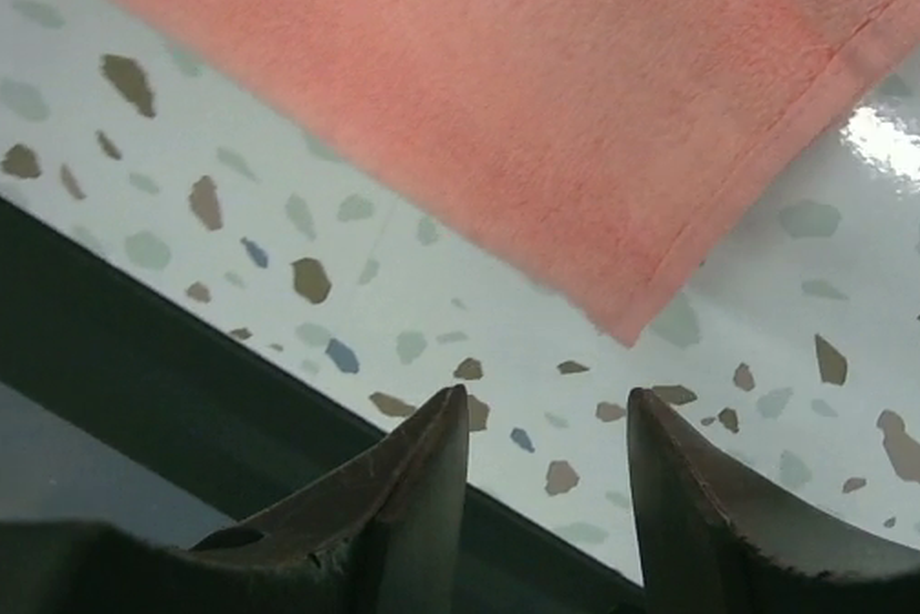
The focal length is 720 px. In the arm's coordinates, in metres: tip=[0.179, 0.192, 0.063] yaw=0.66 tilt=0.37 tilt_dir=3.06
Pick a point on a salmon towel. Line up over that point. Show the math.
Salmon towel: pixel (581, 61)
Going straight down, the gripper lands at: (611, 254)
Gap right in the picture: about -0.006 m
Gap up in the picture: about 0.056 m
Picture right, in the arm's axes = (cos(yaw), sin(yaw)) = (cos(0.66), sin(0.66)) = (0.790, 0.613)
Picture up, in the arm's axes = (-sin(yaw), cos(yaw)) = (-0.613, 0.790)
Move = gap right * picture right + gap up * picture up = -0.006 * (0.790, 0.613) + 0.056 * (-0.613, 0.790) = (-0.039, 0.041) m
New position = tip + move = (0.179, 0.192) + (-0.039, 0.041) = (0.140, 0.233) m
Length of the move = sqrt((-0.039)^2 + 0.041^2) = 0.057 m
Lined up to begin with (within 0.02 m)? 0.057 >= 0.02, so no
